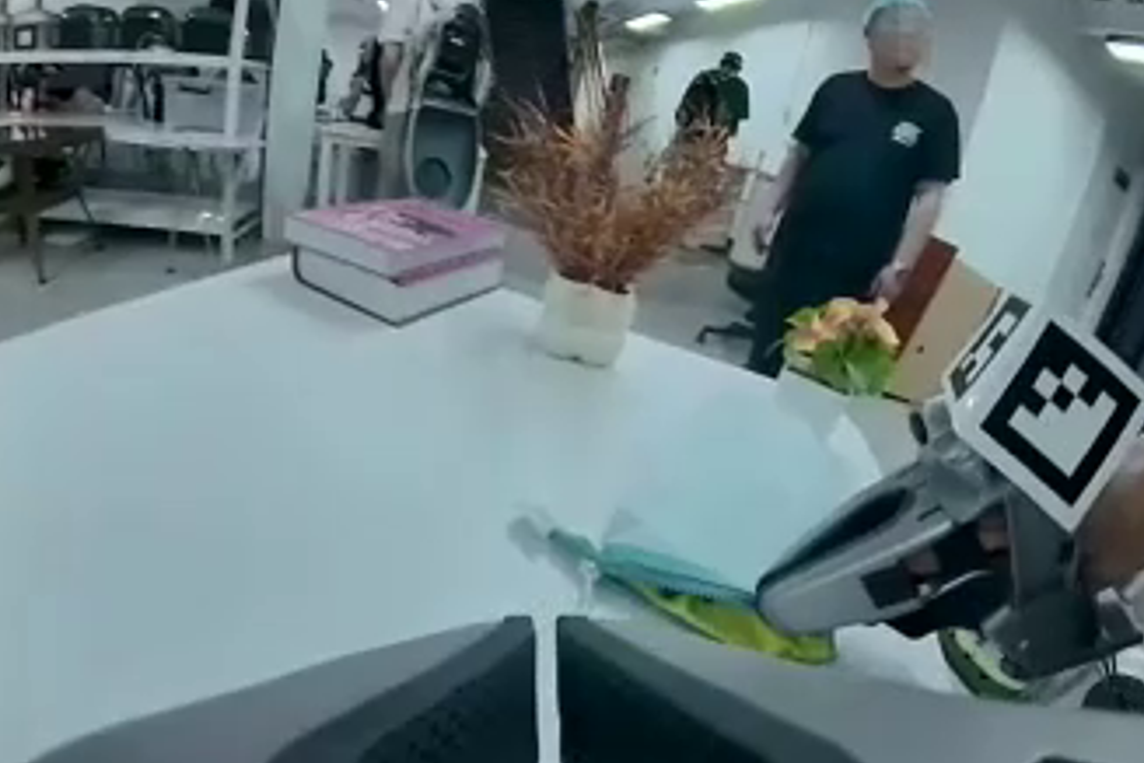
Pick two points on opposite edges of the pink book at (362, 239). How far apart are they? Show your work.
Actual span ≈ 24.0 cm
Edges: (288, 239), (502, 239)
Apparent span = 502 − 288 = 214 px
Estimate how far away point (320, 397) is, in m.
0.371
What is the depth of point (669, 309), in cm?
323.2
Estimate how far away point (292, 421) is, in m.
0.337
